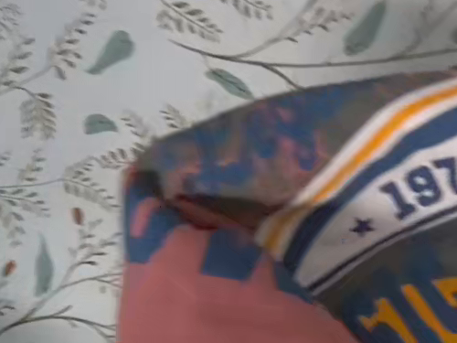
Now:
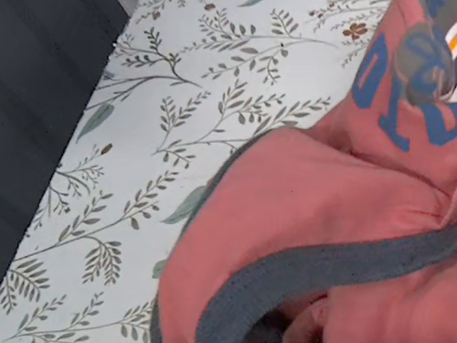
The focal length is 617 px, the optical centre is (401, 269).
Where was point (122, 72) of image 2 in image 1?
out of view
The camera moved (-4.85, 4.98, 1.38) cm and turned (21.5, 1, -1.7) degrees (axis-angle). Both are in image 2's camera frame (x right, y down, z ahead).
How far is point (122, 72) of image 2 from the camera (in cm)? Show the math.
Same point in image 1: out of view, so can't triangulate
Estimated depth ≈ 42.4 cm
